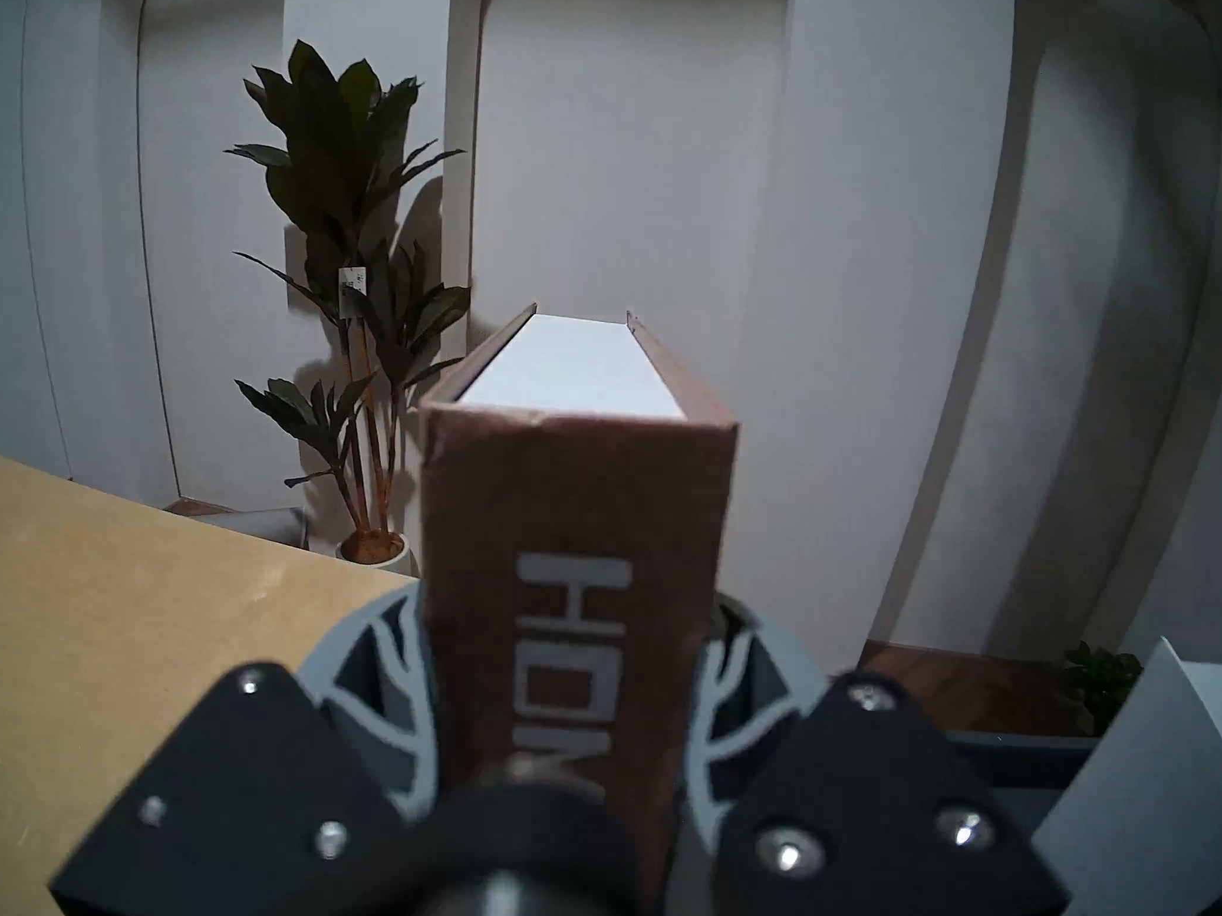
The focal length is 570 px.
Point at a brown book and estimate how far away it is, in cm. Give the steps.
Location: (576, 452)
Opposite edges: (424, 578), (712, 616)
Size in pixels = √((712 − 424)² + (616 − 578)²) = 290 px
True size ≈ 4.3 cm
Depth = focal length × true size / size in pixels = 570 × 4.3 / 290 = 8.5 cm
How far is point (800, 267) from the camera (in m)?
1.283
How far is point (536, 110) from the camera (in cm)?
148.8
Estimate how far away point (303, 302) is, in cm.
161.6
